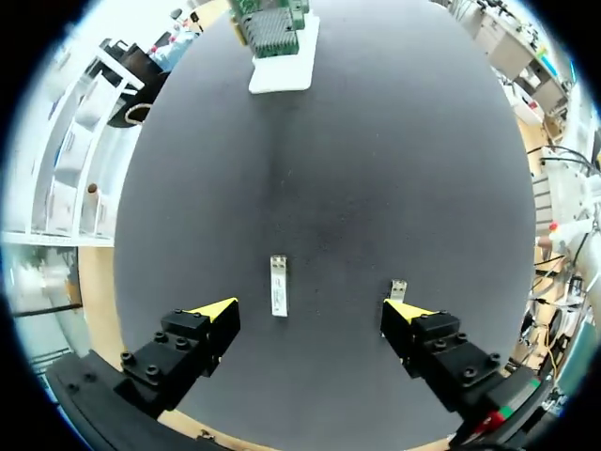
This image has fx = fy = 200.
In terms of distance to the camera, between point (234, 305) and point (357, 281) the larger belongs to point (357, 281).
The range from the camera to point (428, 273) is 16.6 cm.
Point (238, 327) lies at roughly 10.3 cm from the camera.
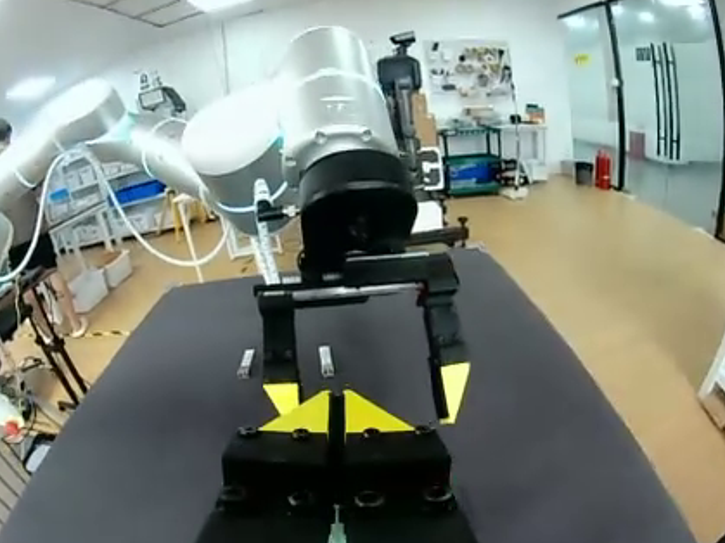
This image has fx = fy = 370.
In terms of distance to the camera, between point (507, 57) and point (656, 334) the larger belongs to point (507, 57).
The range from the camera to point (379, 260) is 24.0 cm.
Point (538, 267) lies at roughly 213.4 cm from the camera.
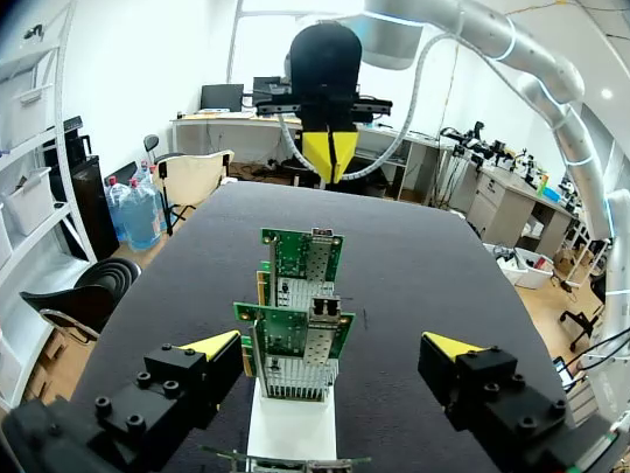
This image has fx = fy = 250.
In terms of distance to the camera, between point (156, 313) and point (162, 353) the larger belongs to point (156, 313).
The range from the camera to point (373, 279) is 37.5 cm.
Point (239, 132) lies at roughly 278.9 cm from the camera.
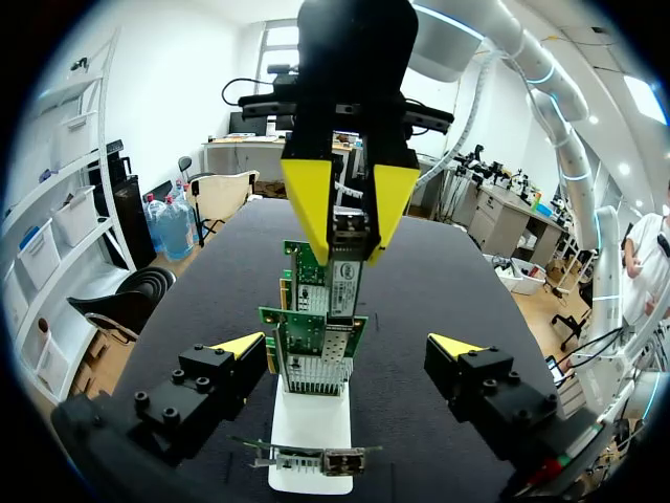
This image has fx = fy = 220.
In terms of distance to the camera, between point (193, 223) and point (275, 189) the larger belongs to point (275, 189).
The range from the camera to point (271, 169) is 280.3 cm.
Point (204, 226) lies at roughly 130.3 cm from the camera.
